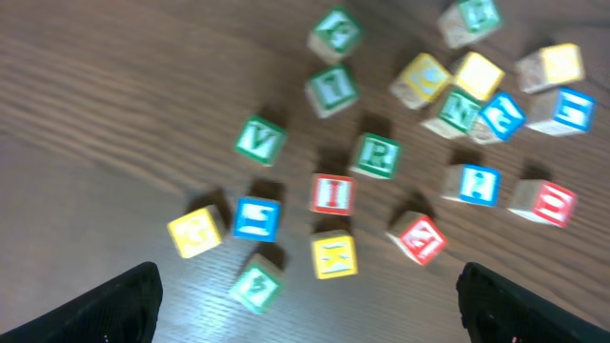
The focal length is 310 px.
In a left-right mirrored copy of the photo, which side of the yellow block at [479, 75] is the red-faced block at [334, 193] on, left or right?
Answer:
Right
When passing the yellow block at [479, 75] over to the red-faced block at [334, 193], does the object travel rightward in the photo?
Answer:
No
If this image were a map with north pointing up, which of the red-faced block at [334, 193] or the yellow block at [479, 75] would lie further north?
Answer:
The yellow block
Cutting away the image from the bottom up, is the red-faced block at [334, 193] gone before the yellow block at [479, 75]?
Answer:
Yes
